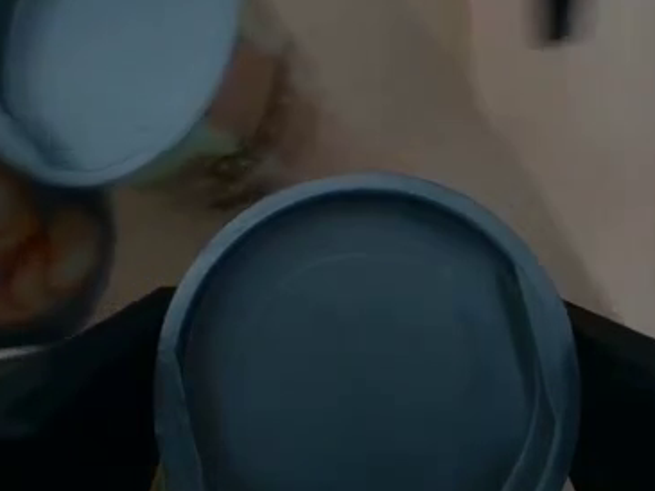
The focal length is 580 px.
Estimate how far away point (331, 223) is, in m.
0.095
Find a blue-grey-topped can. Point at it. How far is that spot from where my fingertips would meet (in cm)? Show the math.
Where the fingertips would meet: at (366, 321), depth: about 11.0 cm
Blue-grey-topped can: at (370, 375), depth: about 9.2 cm
Forward = object depth - fingertip depth = 9.2 - 11.0 = -1.8 cm
Right of the fingertips: about -0.1 cm
Down from the fingertips: about 0.6 cm
Straight-line distance = sqrt(forward^2 + right^2 + down^2) = sqrt((-1.8)^2 + (-0.1)^2 + 0.6^2) = 1.9 cm
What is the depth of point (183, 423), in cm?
8.5
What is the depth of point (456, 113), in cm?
15.3
